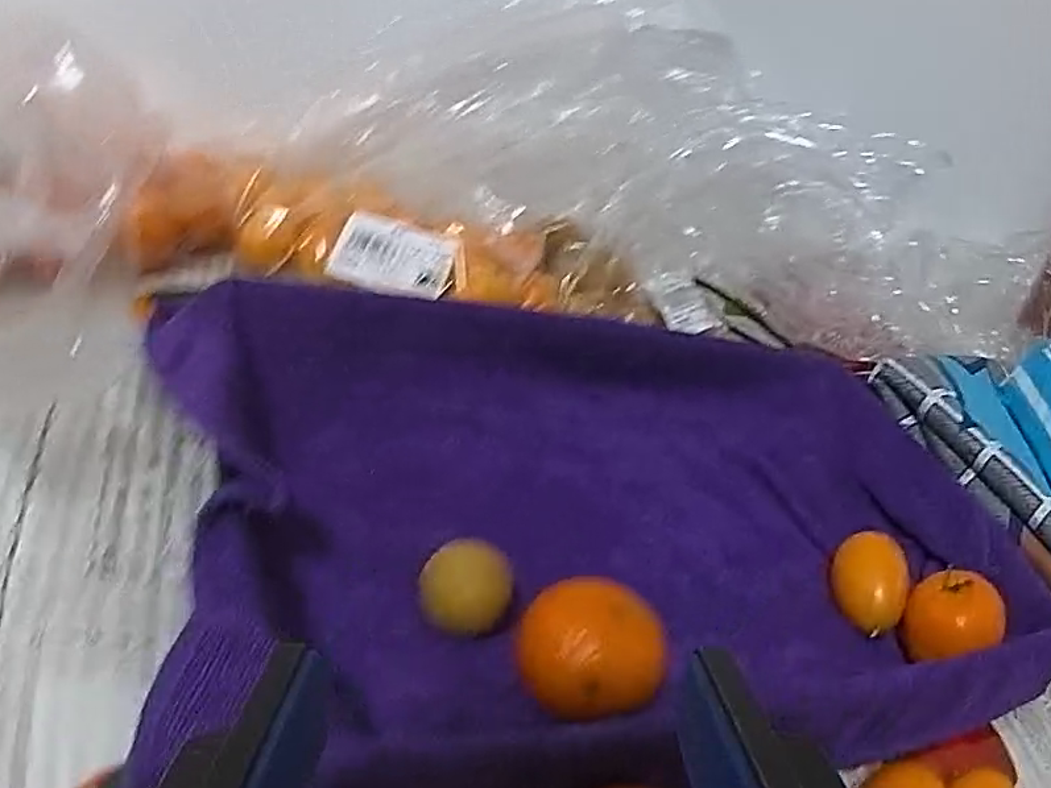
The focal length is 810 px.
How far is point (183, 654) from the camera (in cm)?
15.2
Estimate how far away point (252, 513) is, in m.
0.201
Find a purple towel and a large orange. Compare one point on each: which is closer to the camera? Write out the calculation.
Purple towel: pixel (372, 430), depth ~ 29.9 cm
Large orange: pixel (592, 650), depth ~ 20.8 cm
Depths: 20.8 < 29.9
Closer to the camera: large orange
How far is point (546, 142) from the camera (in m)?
0.435
